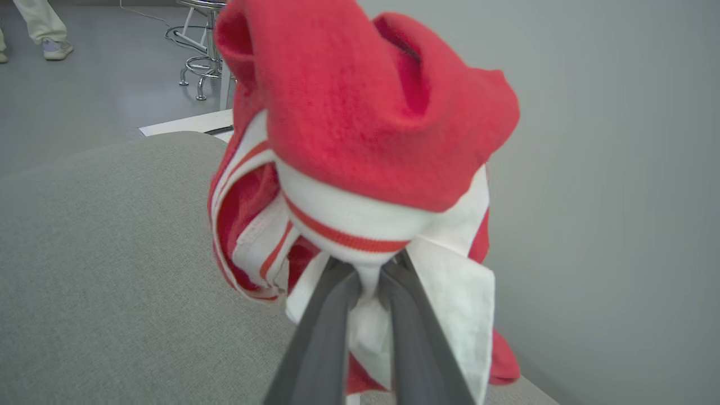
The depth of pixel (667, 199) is 0.316 metres.
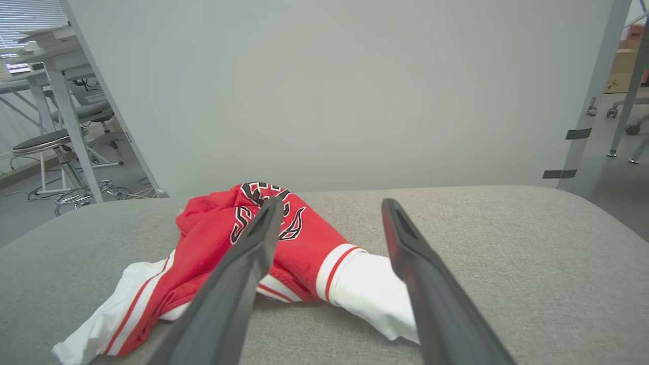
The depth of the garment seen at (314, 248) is 0.239 metres.
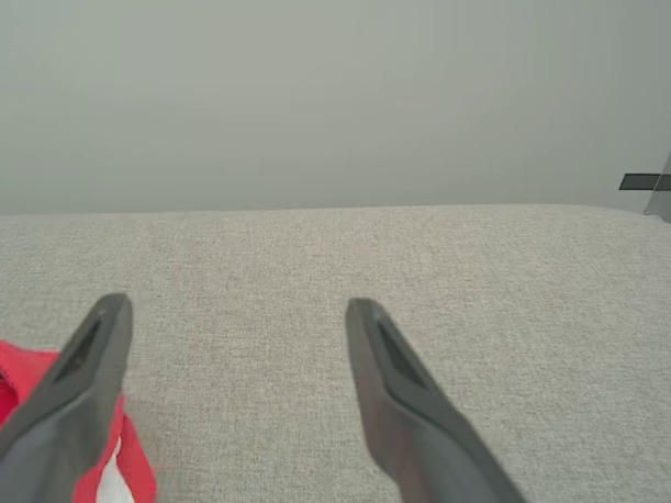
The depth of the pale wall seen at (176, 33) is 0.533 metres.
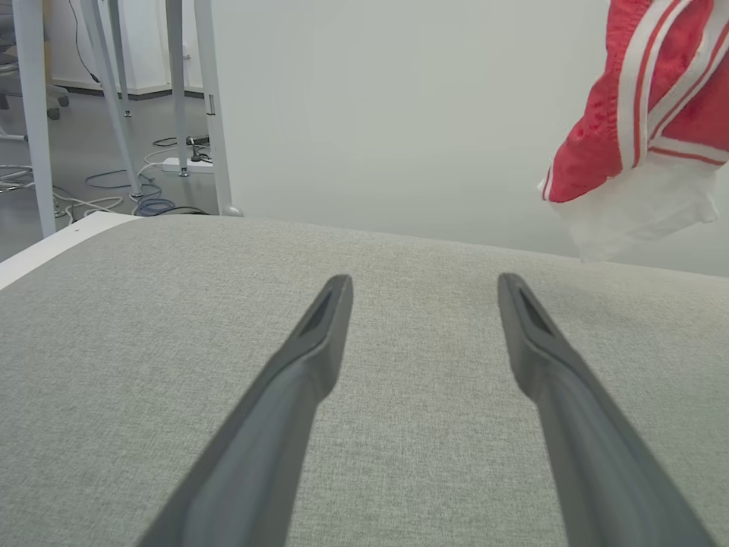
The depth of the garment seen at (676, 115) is 0.216 metres.
